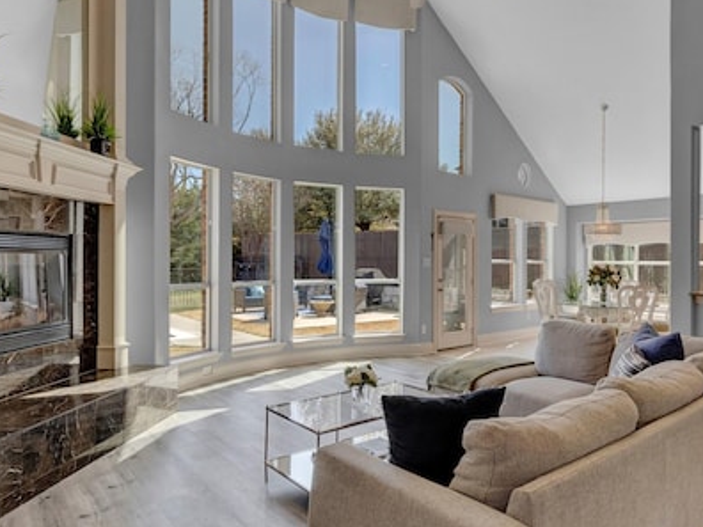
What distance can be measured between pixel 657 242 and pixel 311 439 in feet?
26.2

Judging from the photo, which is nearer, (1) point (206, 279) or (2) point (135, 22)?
(2) point (135, 22)

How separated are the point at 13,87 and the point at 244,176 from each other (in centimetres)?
266

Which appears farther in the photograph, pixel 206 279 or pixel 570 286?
pixel 570 286

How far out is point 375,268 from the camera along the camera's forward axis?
7.41m

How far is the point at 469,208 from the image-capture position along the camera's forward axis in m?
8.18

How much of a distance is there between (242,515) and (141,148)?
3519 millimetres

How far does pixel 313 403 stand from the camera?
3597 mm

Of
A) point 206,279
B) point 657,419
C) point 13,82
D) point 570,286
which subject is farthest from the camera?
point 570,286

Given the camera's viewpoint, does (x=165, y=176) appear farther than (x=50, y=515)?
Yes

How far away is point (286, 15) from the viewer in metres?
6.72

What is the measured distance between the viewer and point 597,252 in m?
10.0

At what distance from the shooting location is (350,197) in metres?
7.17

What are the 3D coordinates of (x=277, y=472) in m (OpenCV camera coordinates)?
(-0.42, 1.23, 3.26)

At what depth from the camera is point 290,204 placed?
6.75 m

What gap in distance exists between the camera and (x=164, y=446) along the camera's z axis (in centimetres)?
392

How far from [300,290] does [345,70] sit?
2.90 metres

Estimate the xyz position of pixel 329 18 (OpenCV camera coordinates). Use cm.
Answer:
(-25, -306, 699)

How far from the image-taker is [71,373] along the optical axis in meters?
4.48

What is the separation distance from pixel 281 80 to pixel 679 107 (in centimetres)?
431

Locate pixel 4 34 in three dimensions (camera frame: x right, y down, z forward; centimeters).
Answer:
(-225, -150, 388)

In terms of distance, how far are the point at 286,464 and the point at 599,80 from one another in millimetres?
6528

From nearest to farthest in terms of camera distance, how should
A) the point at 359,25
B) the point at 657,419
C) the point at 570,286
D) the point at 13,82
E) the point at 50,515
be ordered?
the point at 657,419
the point at 50,515
the point at 13,82
the point at 359,25
the point at 570,286
